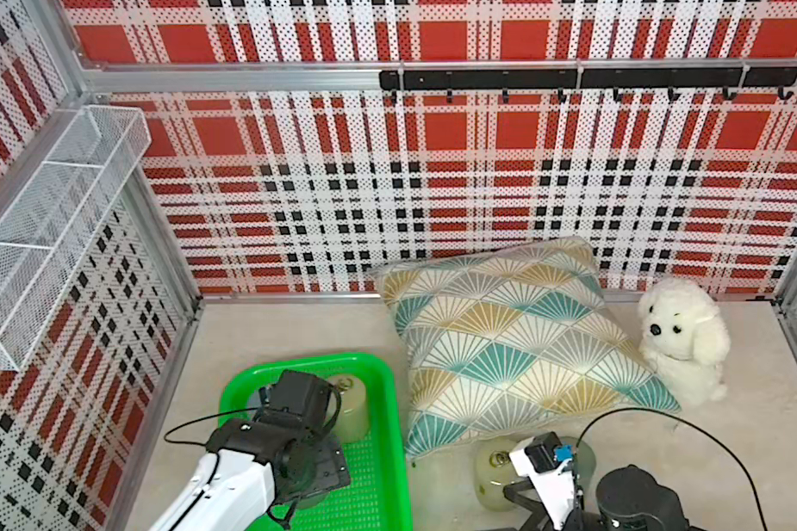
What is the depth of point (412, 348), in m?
0.99
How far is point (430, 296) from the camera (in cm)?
102.5
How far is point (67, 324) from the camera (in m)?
0.91
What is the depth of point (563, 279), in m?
1.05
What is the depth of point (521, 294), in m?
1.00
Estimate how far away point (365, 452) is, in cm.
102.4
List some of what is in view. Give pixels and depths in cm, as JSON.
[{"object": "white plush dog", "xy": [684, 333], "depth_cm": 93.7}]
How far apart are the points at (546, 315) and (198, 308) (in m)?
0.71
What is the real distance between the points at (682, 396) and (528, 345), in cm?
26.2
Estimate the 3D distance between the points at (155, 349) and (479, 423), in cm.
65.4
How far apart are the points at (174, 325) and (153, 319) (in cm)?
8.3
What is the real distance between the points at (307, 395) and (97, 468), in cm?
52.0
